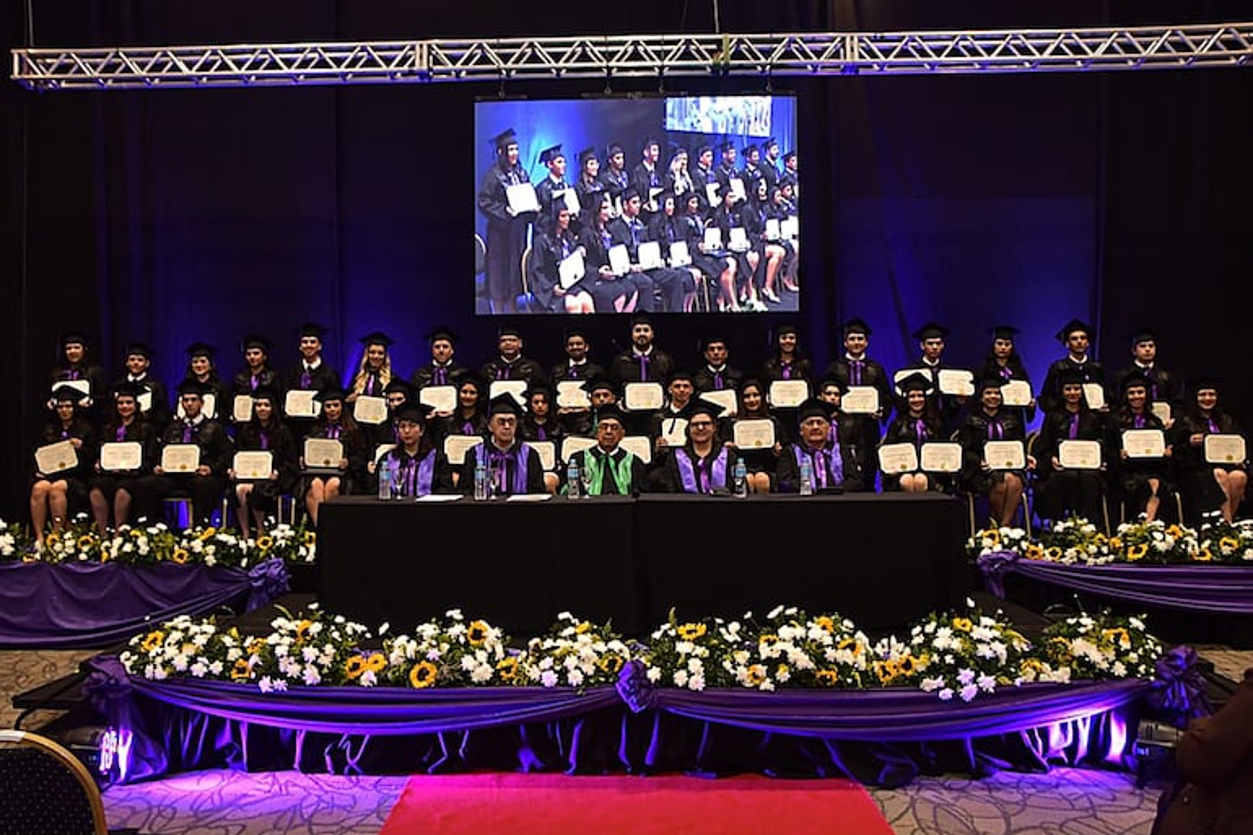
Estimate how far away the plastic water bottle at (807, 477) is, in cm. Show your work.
Edges: (808, 454), (807, 495)
True size ≈ 21.9 cm
Apparent size = √((808 - 807)² + (495 - 454)²) = 41 px
Focal length ≈ 980 px
Depth = focal length × true size / apparent size = 980 × 21.9 / 41 = 523.5 cm
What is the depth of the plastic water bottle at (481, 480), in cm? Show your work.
Edges: (483, 465), (482, 500)
True size ≈ 19.2 cm
Apparent size = √((483 - 482)² + (500 - 465)²) = 35 px
Depth = focal length × true size / apparent size = 980 × 19.2 / 35 = 537.6 cm
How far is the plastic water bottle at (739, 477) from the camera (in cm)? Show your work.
Edges: (738, 457), (740, 497)
True size ≈ 21.6 cm
Apparent size = √((740 - 738)² + (497 - 457)²) = 40 px
Depth = focal length × true size / apparent size = 980 × 21.6 / 40 = 529.2 cm
